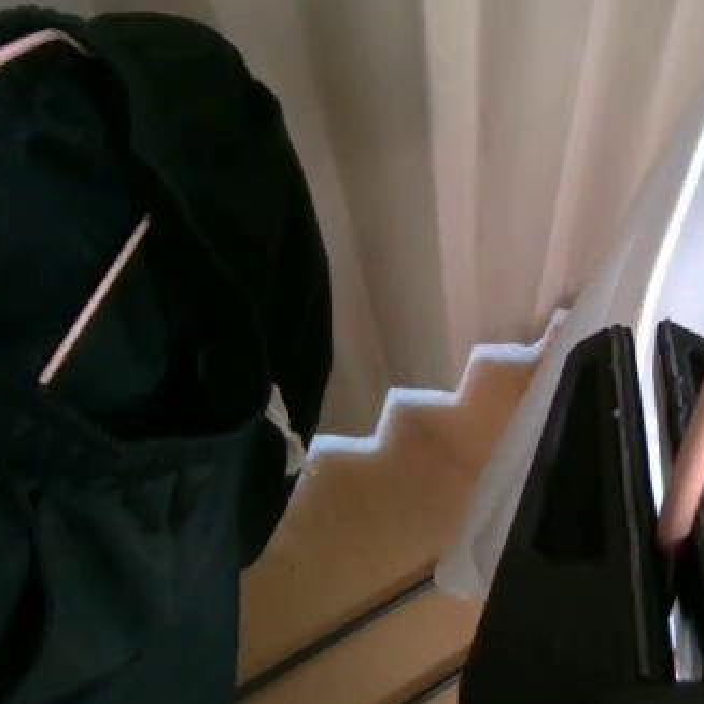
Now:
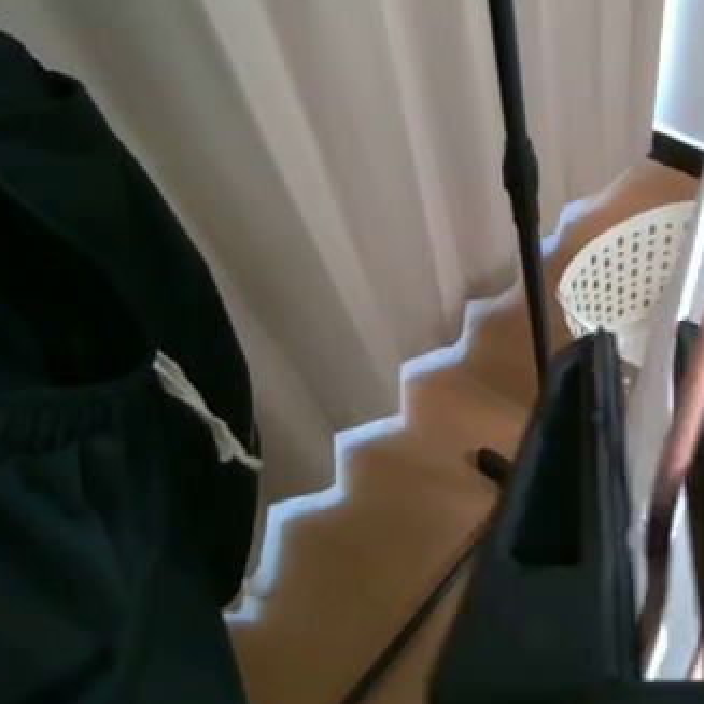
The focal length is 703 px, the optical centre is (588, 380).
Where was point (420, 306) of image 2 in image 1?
[517, 303]
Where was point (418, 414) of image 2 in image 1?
[476, 398]
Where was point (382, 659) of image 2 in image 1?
[358, 617]
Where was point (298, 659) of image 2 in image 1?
[284, 585]
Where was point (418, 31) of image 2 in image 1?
[615, 64]
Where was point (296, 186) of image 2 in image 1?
[447, 172]
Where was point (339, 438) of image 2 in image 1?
[396, 391]
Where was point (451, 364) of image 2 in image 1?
[523, 362]
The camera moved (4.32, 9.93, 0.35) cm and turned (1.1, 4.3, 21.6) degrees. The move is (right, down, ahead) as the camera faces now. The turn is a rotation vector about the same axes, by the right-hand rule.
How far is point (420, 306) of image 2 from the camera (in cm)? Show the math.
Same point in image 1: (517, 303)
Lens distortion: small
Corrected for the turn = (517, 303) rotated by (-1.1, -4.3, -21.6) degrees = (443, 357)
Disparity in y = 357 − 306 = 51 px
Pixels from centre = 357 − 380 = -23 px
Depth = (focal length × move down − pixels from centre × move ahead) / disparity = (703 × 9.93 − (-23) × 0.35) / 51 = (6980.79 − (-8.05)) / 51 = 6988.84 / 51 = 137.0 cm
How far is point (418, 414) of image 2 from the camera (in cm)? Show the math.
Same point in image 1: (476, 398)
Lens distortion: small
Corrected for the turn = (476, 398) rotated by (-1.1, -4.3, -21.6) degrees = (440, 462)
Disparity in y = 462 − 414 = 48 px
Pixels from centre = 462 − 380 = 82 px
Depth = (focal length × move down − pixels from centre × move ahead) / disparity = (703 × 9.93 − 82 × 0.35) / 48 = (6980.79 − 28.7) / 48 = 6952.09 / 48 = 144.8 cm
